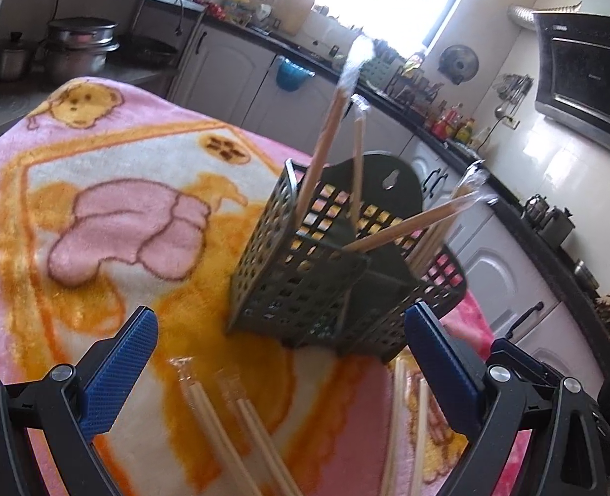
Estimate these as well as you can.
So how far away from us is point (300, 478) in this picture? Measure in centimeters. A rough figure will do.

roughly 17 centimeters

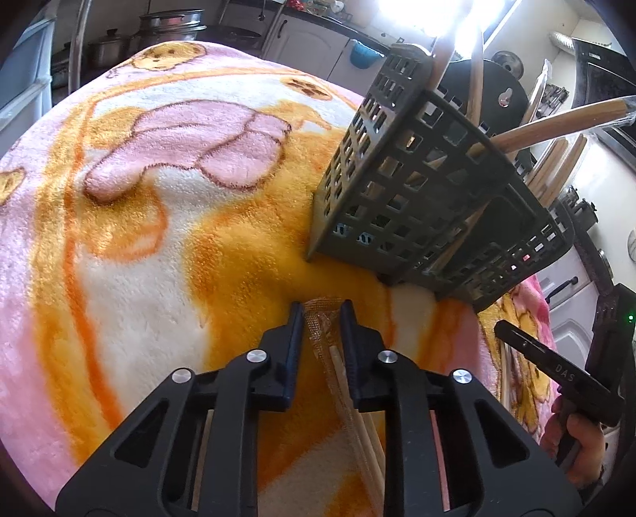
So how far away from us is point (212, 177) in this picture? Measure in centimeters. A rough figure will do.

roughly 14 centimeters

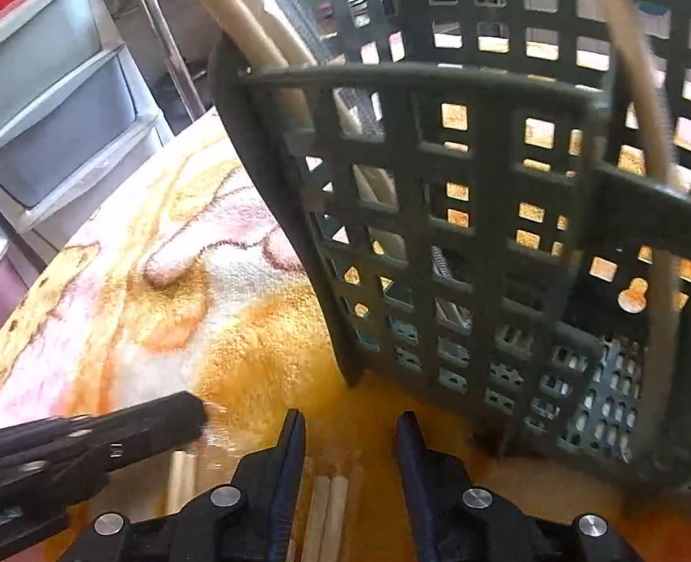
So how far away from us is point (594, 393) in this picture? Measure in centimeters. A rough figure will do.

roughly 10 centimeters

